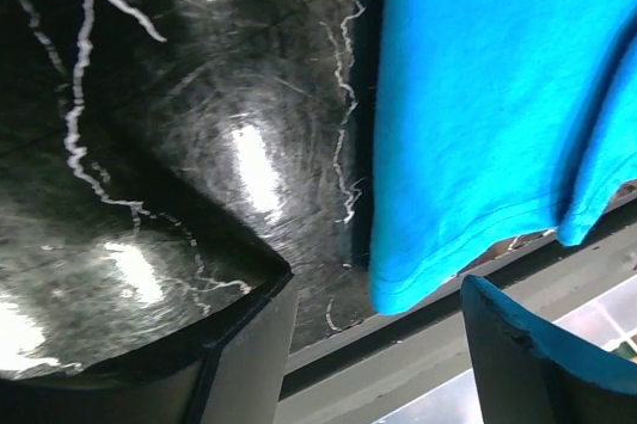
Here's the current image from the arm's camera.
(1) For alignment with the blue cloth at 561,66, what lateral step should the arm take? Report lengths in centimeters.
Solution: Right by 5.2 centimeters
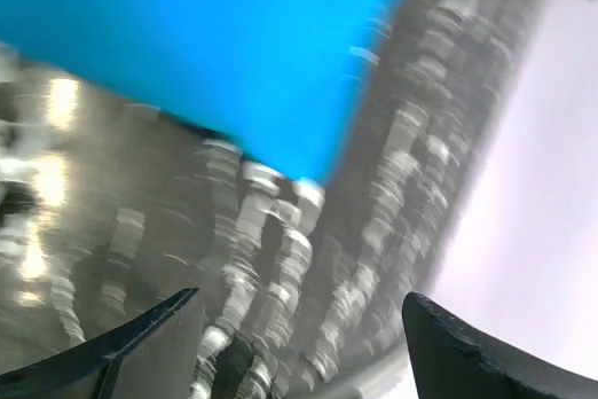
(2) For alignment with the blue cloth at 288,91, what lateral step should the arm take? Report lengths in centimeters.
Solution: Left by 0.8 centimeters
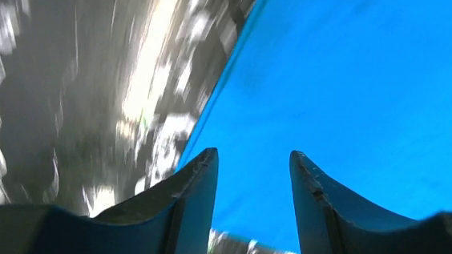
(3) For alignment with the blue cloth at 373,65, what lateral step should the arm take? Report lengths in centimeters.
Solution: Right by 8.7 centimeters
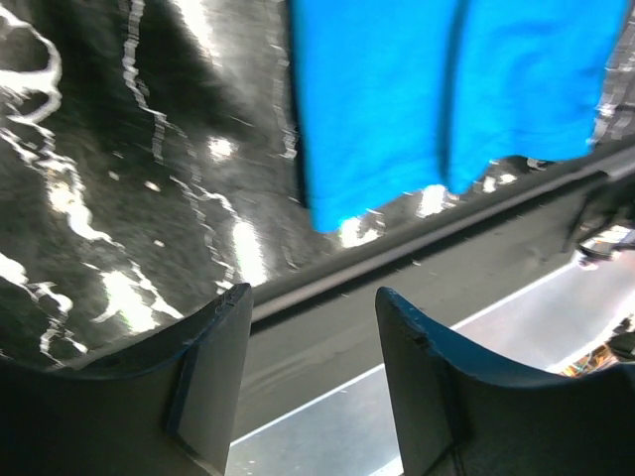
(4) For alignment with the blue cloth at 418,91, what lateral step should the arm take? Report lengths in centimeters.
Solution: Right by 5.0 centimeters
